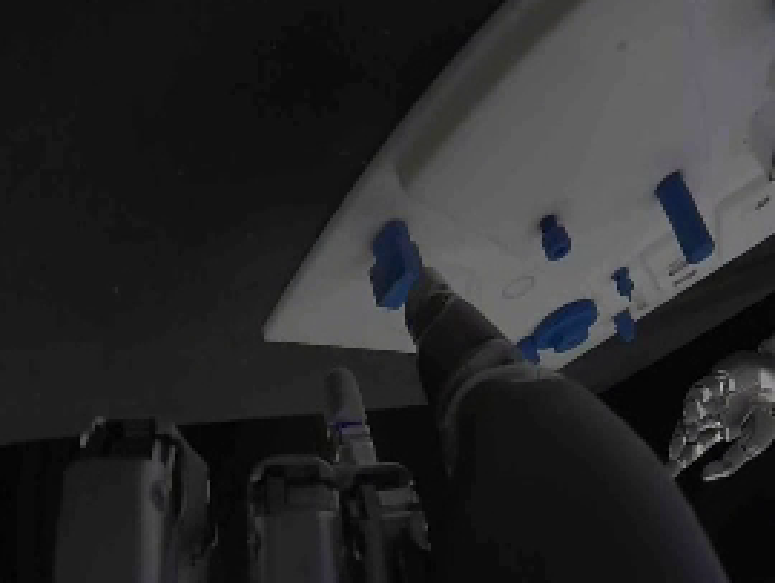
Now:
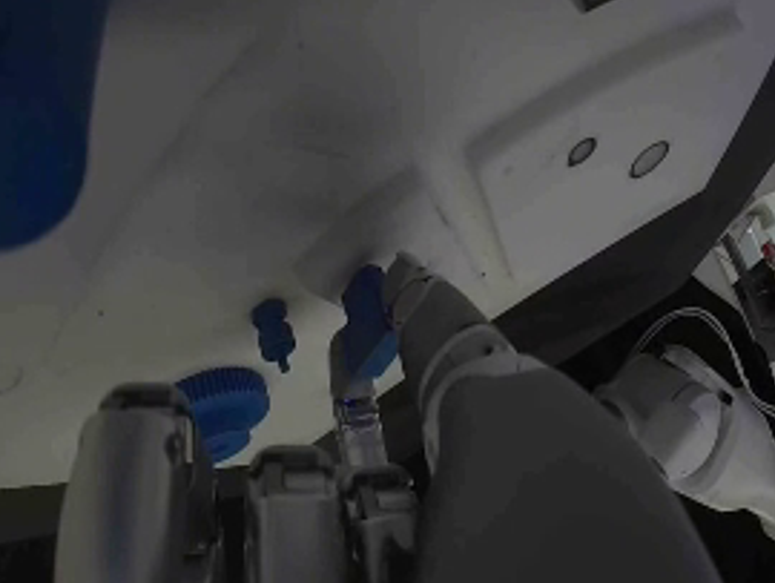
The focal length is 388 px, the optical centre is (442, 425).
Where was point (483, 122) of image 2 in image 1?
[724, 196]
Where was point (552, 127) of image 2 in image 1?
[751, 195]
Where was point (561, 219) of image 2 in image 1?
[749, 226]
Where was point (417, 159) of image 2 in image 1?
[698, 211]
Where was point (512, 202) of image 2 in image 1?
[730, 224]
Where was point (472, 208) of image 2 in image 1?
[711, 225]
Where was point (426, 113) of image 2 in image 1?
[707, 197]
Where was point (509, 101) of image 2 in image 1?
[735, 188]
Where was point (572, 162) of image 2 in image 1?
[758, 205]
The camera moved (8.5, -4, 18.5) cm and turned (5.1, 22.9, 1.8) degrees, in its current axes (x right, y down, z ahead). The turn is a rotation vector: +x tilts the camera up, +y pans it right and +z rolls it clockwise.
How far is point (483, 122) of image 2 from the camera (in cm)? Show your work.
In image 1: (724, 196)
Lens distortion: too large to triangulate
Depth ≈ 10.6 cm
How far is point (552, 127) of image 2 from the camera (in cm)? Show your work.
In image 1: (751, 195)
Lens distortion: too large to triangulate
Depth ≈ 11.2 cm
